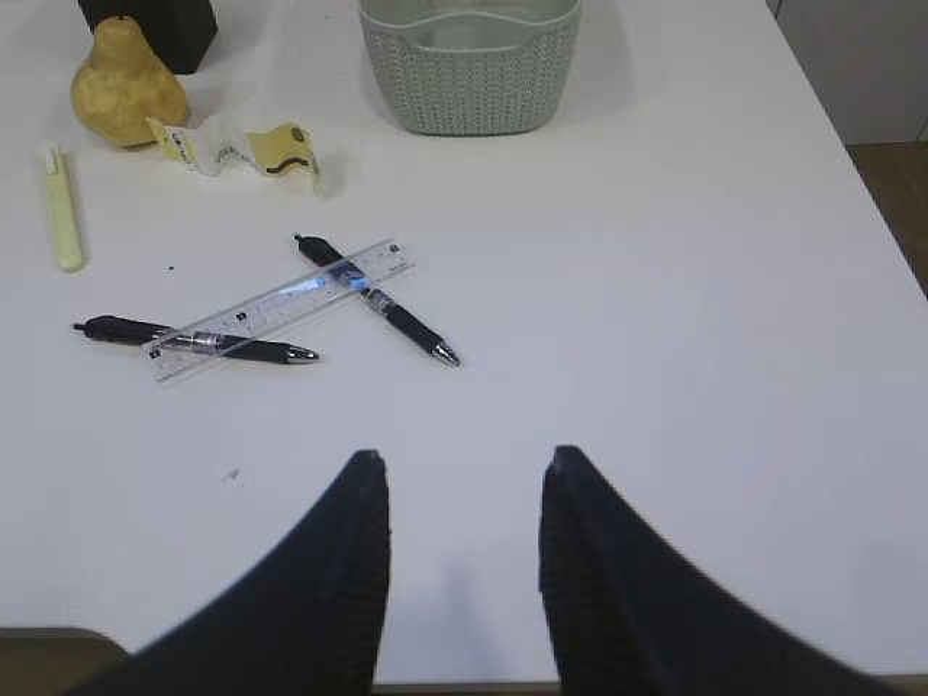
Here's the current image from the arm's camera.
Query: What size is the ruler along its longest edge? Use a full sentence.
Result: The actual length of the ruler is close to 16.0 centimetres.
Query: Camera distance of the pen at 316,250? Use a full sentence.
Result: The depth at the pen at 316,250 is 44.5 centimetres.
